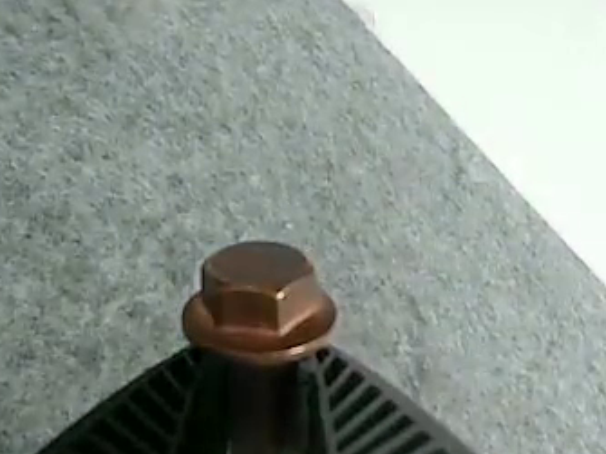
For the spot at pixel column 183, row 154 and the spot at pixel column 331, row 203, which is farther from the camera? spot at pixel column 331, row 203
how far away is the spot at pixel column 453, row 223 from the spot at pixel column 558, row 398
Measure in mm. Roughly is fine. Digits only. 97
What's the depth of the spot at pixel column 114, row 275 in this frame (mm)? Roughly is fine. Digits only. 236
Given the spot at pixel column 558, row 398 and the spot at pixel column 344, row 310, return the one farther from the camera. spot at pixel column 558, row 398
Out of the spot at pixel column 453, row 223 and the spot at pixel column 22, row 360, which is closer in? spot at pixel column 22, row 360
